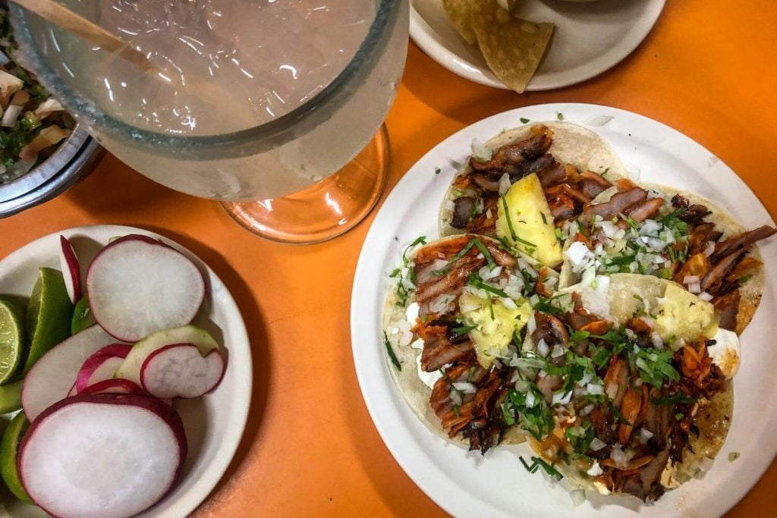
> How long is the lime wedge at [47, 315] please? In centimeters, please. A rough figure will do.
5
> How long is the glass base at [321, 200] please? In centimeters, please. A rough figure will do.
7
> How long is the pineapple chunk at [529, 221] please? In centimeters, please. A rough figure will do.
4
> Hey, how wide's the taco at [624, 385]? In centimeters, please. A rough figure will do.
10
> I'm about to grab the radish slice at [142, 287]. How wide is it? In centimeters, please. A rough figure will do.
5
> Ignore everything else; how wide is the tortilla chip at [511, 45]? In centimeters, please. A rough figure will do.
4
